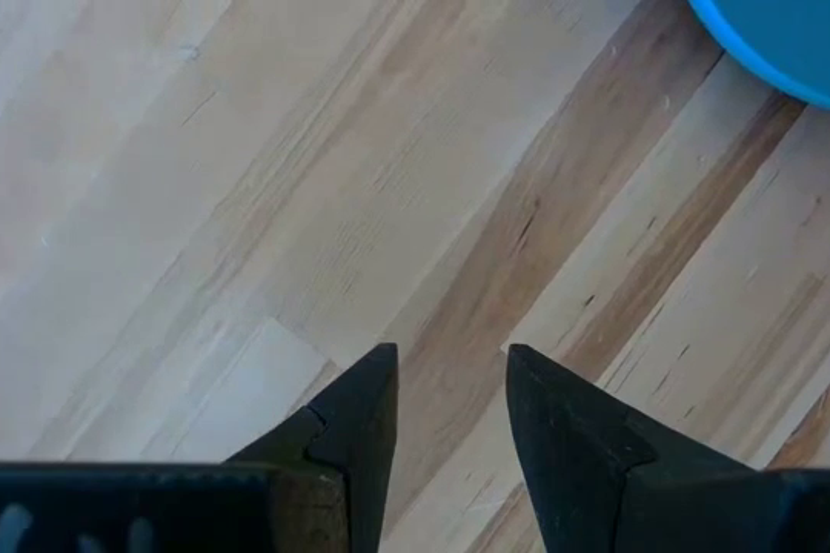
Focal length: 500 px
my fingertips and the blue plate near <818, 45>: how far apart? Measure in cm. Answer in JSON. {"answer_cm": 22.2}
